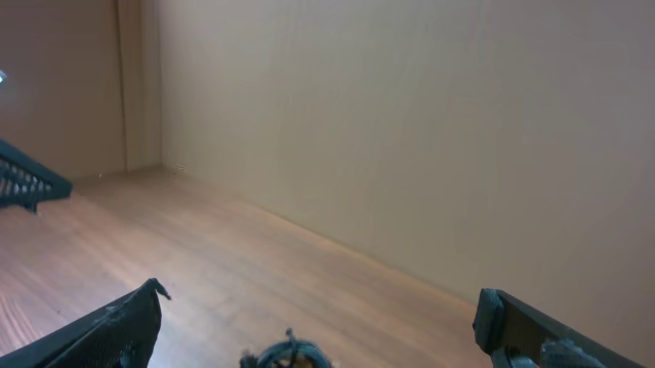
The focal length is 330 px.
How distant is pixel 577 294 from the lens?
536 millimetres

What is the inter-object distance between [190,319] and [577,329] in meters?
0.62

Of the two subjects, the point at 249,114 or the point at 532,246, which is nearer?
the point at 532,246

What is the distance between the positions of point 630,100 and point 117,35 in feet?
3.48

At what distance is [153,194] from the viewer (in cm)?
85.8

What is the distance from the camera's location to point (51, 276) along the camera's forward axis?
53.6 cm

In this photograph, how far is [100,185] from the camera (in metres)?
0.86

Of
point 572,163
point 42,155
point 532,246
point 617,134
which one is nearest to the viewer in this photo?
point 617,134

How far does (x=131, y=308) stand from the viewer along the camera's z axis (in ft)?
0.26

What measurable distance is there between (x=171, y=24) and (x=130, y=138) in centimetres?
34.2

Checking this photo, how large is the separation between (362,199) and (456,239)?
201 millimetres

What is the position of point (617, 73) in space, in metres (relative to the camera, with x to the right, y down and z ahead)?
(0.393, -0.150, 0.450)

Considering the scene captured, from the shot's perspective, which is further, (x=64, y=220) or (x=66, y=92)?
(x=66, y=92)

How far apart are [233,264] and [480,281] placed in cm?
46.4

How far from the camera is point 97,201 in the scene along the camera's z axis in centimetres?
78.2

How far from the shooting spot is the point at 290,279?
0.62 m

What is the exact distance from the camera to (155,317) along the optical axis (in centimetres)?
9.2

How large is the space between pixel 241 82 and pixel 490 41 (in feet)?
1.80

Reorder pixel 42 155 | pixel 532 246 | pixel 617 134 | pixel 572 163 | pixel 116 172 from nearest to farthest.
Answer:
pixel 617 134 → pixel 572 163 → pixel 532 246 → pixel 42 155 → pixel 116 172

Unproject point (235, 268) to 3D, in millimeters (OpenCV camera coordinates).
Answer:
(-175, 159, 628)

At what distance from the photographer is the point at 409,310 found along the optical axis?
58.8cm

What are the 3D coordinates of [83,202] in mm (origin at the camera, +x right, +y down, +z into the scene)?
(-574, 43, 768)

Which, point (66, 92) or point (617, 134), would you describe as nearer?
point (617, 134)
